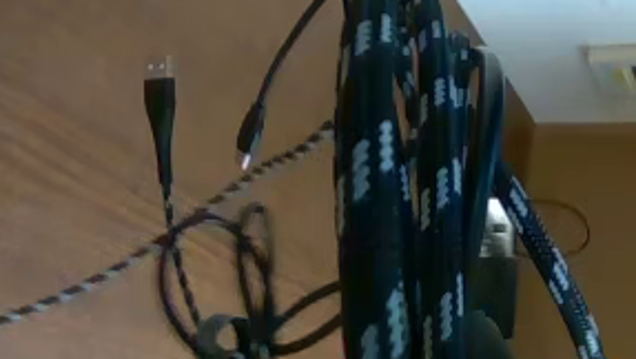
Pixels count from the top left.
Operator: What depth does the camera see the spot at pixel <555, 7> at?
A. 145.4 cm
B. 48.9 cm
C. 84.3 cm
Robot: C. 84.3 cm
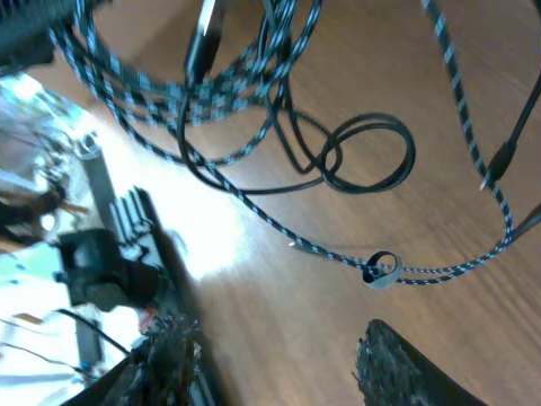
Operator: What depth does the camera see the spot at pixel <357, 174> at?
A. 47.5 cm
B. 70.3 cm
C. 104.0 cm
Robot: A. 47.5 cm
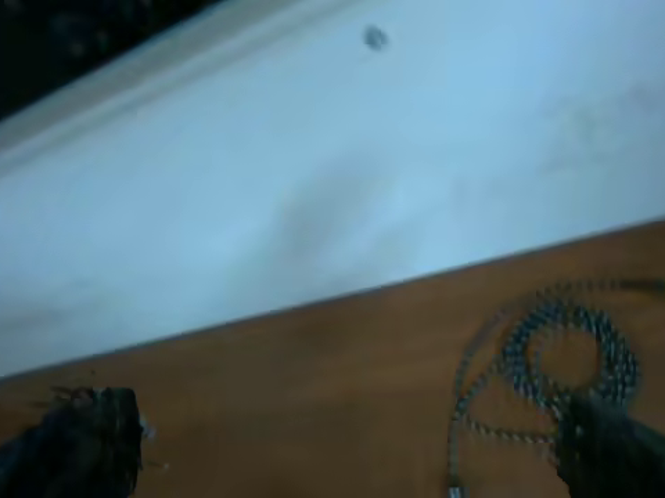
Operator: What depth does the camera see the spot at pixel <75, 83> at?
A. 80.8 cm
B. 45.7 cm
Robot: B. 45.7 cm
